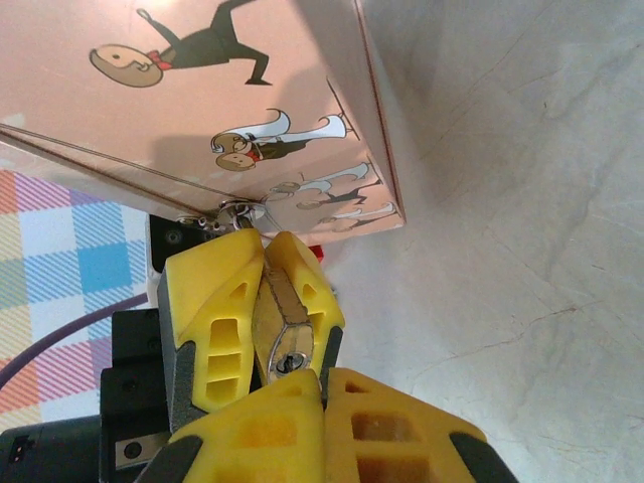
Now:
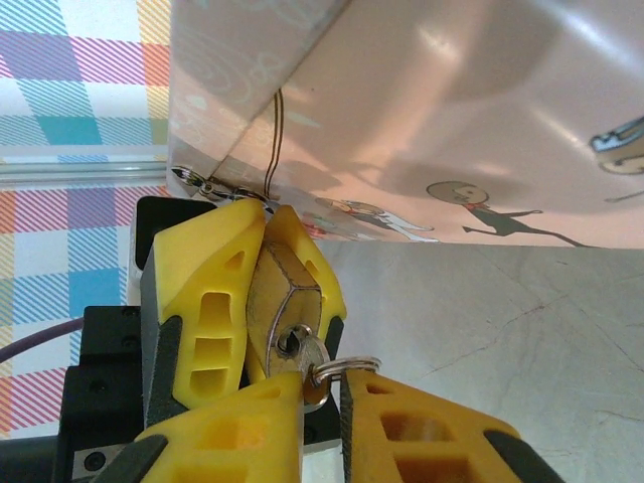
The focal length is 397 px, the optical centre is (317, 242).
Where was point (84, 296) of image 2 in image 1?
[95, 273]
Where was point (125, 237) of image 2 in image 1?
[130, 213]
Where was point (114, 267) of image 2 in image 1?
[121, 241]
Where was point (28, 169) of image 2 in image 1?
hidden
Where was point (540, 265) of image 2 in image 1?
[573, 267]
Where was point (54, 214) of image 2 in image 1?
[56, 191]
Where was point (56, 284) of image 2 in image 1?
[66, 262]
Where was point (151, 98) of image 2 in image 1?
hidden
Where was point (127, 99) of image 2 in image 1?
hidden
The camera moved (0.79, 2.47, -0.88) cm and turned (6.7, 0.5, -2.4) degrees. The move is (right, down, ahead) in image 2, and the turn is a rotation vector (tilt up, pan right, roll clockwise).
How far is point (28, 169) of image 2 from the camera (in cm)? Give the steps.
Same point in image 1: hidden, so can't triangulate
Depth by eye ≈ 77.0 cm
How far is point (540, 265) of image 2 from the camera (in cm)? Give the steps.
Same point in image 1: (573, 267)
Lens distortion: small
Corrected for the turn = (573, 267) rotated by (-6.7, -0.5, 2.4) degrees = (570, 325)
Shift in y = 325 − 265 = 60 px
Pixels from centre = 325 − 242 = 83 px
Depth = (focal length × move down − pixels from centre × move ahead) / shift = (397 × 2.47 − 83 × (-0.88)) / 60 = (980.59 − (-73.04)) / 60 = 1053.63 / 60 = 17.6 cm
